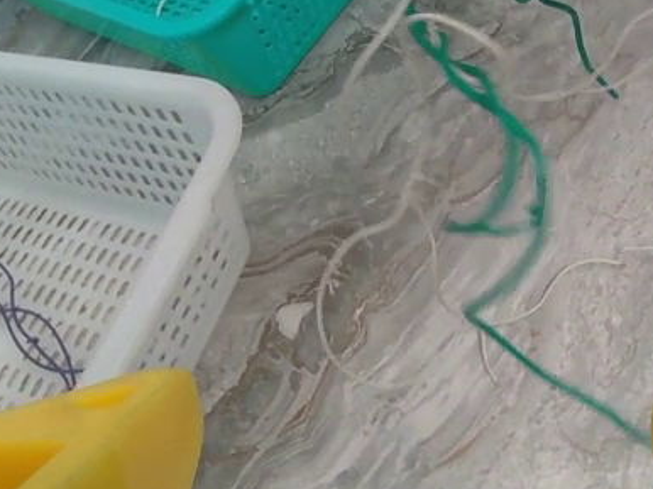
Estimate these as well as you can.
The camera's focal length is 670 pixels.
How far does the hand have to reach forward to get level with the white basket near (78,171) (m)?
Close to 0.29 metres.
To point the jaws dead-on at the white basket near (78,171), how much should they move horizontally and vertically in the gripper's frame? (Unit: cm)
Shift 21 centimetres to the left and 11 centimetres down.
